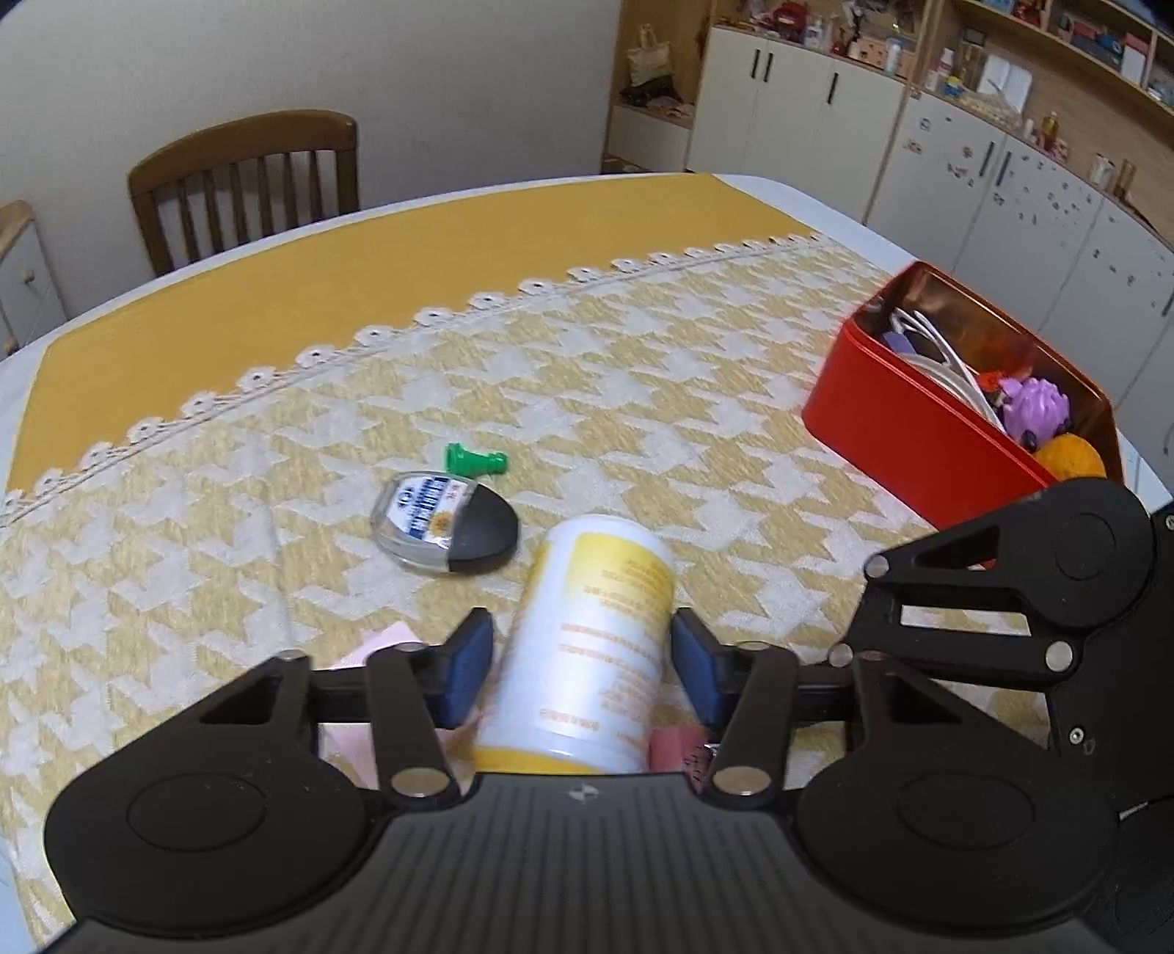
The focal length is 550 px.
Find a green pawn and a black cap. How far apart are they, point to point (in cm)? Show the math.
Green pawn: at (476, 461), depth ≈ 21.7 cm
Black cap: at (487, 531), depth ≈ 19.3 cm
Offset in the image plane ≈ 2.8 cm
Depth offset = 21.7 - 19.3 = 2.4 cm
Distance = √(offset in the image plane² + depth offset²) = √(2.8² + 2.4²) = 3.7 cm
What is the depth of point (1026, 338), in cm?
28.2
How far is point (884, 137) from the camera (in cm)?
151.6
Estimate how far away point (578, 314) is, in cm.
30.9
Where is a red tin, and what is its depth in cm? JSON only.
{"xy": [903, 434], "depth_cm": 22.3}
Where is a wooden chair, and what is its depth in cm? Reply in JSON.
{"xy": [241, 184], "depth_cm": 73.1}
